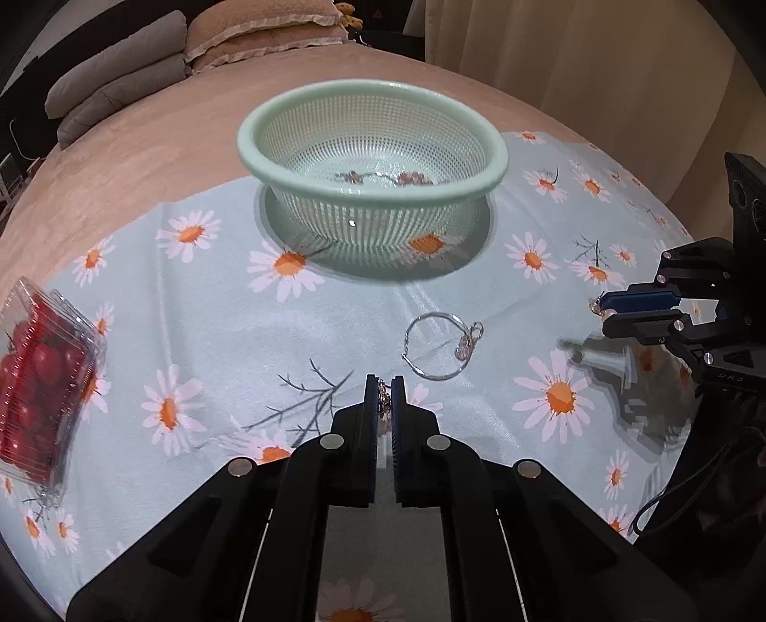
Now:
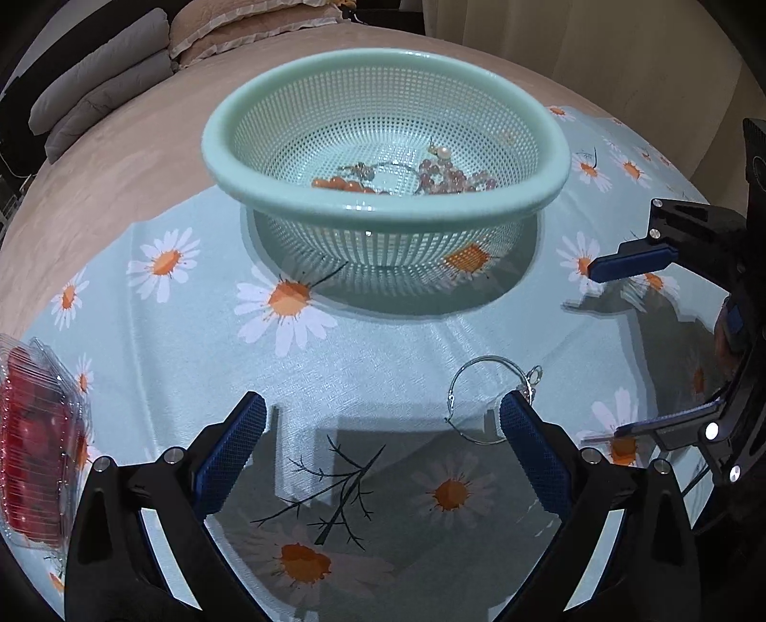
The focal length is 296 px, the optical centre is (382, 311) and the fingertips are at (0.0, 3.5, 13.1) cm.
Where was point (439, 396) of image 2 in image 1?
[397, 338]
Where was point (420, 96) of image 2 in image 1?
[403, 121]
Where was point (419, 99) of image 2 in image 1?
[402, 124]
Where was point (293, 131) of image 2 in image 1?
[303, 141]
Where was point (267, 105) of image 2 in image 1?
[285, 118]
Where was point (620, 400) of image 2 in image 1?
[556, 358]
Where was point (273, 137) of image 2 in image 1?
[287, 144]
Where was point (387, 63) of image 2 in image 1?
[379, 93]
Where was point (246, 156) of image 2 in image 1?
[268, 153]
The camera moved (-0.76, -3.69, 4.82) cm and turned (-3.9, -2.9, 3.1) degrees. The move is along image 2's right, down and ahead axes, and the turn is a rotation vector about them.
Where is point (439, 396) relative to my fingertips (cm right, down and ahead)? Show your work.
Same point in image 1: (397, 338)
Lens distortion: small
Without the rotation = (397, 338) rotated by (3.9, 2.9, -3.1) degrees = (413, 317)
Shift in y = 317 - 396 = -79 px
Pixels from centre = 317 - 311 = 6 px
Depth = (focal length × move down - pixels from centre × move ahead) / shift = (296 × (-3.69) - 6 × 4.82) / (-79) = (-1092.24 - 28.92) / (-79) = -1121.16 / (-79) = 14.2 cm
Right of the camera ≈ 2.9 cm
Down from the camera ≈ 4.3 cm
From the fingertips = (right, down, depth) - fingertips = (2.9, 4.3, 14.2) - (0.0, 3.5, 13.1) = (2.9, 0.8, 1.1) cm
Is that point where the fingertips would close? maybe
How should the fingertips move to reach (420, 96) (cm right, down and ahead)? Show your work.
Same point in image 1: (403, 121)
Lens distortion: too large to triangulate
Estimated depth ≈ 20.0 cm
Right of the camera ≈ 3.2 cm
Down from the camera ≈ -18.1 cm
From the fingertips = (right, down, depth) - fingertips = (3.2, -18.1, 20.0) - (0.0, 3.5, 13.1) = (3.2, -21.6, 6.9) cm
Is that point where the fingertips would close? no
